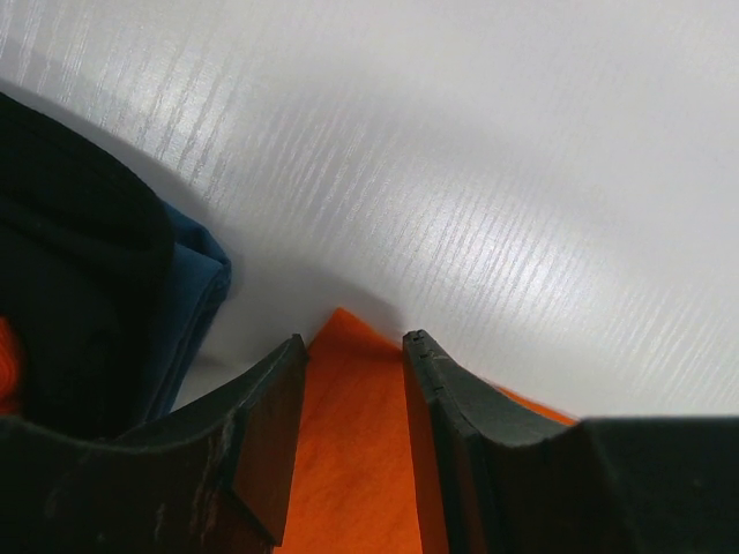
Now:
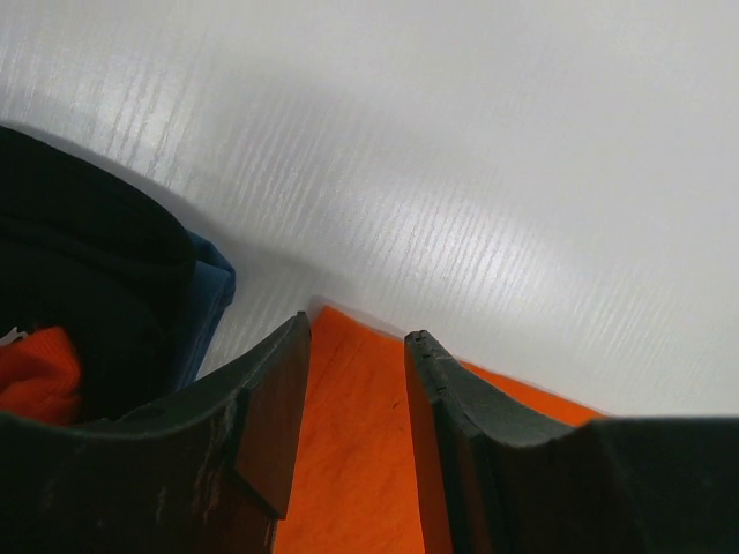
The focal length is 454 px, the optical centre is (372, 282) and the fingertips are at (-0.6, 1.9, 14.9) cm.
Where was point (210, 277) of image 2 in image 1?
[196, 267]
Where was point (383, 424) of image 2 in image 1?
[397, 451]
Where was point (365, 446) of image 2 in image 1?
[374, 474]
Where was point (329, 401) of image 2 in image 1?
[335, 419]
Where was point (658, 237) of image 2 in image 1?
out of view
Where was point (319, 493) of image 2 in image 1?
[318, 523]
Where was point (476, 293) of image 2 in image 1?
[515, 307]
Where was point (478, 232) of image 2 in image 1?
[523, 235]
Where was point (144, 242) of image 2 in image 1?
[116, 220]
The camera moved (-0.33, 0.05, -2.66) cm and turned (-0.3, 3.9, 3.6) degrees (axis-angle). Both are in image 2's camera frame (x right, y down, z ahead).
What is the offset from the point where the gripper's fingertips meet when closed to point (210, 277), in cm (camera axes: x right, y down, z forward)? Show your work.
Match in image 1: (196, 267)
Lens distortion: small
With the camera's turn undone = (196, 267) rotated by (0.3, -3.9, -3.6) degrees = (159, 277)
Disparity in x = 159 − 210 = -51 px
Pixels from centre = 159 − 372 = -213 px
Depth = (focal length × move right − pixels from centre × move ahead) ÷ disparity = (454 × (-0.33) − (-213) × (-2.66)) ÷ (-51) = (-149.82 − 566.58) ÷ (-51) = -716.4 ÷ (-51) = 14.0 cm
Right of the camera = (x − centre x) × depth ÷ focal length = (210 − 372) × 14.0 ÷ 454 = -5.0 cm
Down from the camera = (y − centre y) × depth ÷ focal length = (277 − 282) × 14.0 ÷ 454 = -0.2 cm
Offset = (right, down, depth) − fingertips = (-5.0, -0.2, 14.0) − (-0.6, 1.9, 14.9) = (-4.4, -2.1, -0.9) cm
Between the fingers? no
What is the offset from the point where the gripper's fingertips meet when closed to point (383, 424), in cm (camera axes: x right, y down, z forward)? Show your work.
Match in image 1: (397, 451)
Lens distortion: small
With the camera's turn undone = (397, 451) rotated by (0.3, -3.9, -3.6) degrees = (377, 447)
Disparity in y = 447 − 424 = 23 px
Pixels from centre = 447 − 282 = 165 px
Depth = (focal length × move down − pixels from centre × move ahead) ÷ disparity = (454 × 0.05 − 165 × (-2.66)) ÷ 23 = (22.7 − (-438.9)) ÷ 23 = 461.6 ÷ 23 = 20.1 cm
Right of the camera = (x − centre x) × depth ÷ focal length = (383 − 372) × 20.1 ÷ 454 = 0.5 cm
Down from the camera = (y − centre y) × depth ÷ focal length = (424 − 282) × 20.1 ÷ 454 = 6.3 cm
Offset = (right, down, depth) − fingertips = (0.5, 6.3, 20.1) − (-0.6, 1.9, 14.9) = (1.1, 4.4, 5.2) cm
Between the fingers? no
